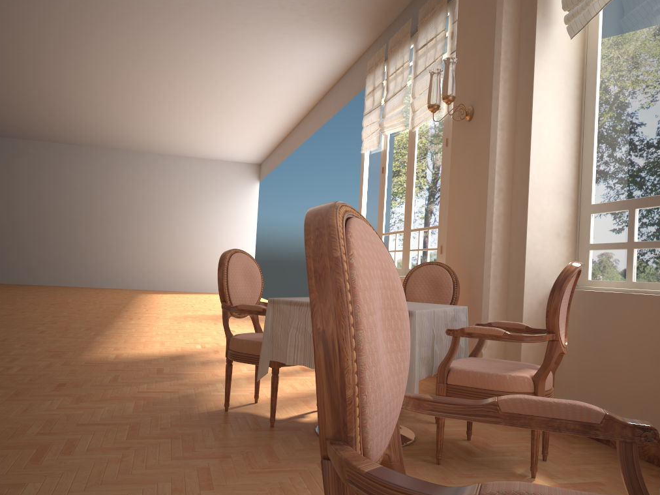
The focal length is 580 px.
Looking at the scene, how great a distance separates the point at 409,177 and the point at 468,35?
2262mm

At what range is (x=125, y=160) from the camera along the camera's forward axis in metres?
16.7

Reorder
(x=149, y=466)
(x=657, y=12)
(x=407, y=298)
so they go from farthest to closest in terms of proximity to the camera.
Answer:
(x=407, y=298)
(x=657, y=12)
(x=149, y=466)

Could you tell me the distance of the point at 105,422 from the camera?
2.90m

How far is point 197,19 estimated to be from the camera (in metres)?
7.54

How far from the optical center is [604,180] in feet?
11.1

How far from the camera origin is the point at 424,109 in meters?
5.79

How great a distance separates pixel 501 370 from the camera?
253cm

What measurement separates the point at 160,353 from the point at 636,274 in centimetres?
390

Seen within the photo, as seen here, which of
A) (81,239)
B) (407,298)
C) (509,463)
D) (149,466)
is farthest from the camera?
(81,239)

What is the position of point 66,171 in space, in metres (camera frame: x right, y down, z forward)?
(-7.41, -2.13, 16.30)

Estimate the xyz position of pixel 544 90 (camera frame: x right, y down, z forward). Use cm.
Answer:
(131, -96, 354)

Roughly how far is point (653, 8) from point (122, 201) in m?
15.6

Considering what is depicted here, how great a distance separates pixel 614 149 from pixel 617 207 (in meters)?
0.35

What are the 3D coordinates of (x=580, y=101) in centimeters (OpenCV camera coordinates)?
(156, -91, 361)

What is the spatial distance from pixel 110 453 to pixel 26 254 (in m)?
15.4

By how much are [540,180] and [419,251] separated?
93.7 inches

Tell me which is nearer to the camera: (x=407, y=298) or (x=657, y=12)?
(x=657, y=12)

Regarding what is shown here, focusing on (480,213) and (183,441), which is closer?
(183,441)

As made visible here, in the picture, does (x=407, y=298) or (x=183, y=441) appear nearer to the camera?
(x=183, y=441)

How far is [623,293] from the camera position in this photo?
117 inches

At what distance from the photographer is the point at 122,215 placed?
16675 millimetres

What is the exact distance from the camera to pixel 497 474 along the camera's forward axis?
96.8 inches
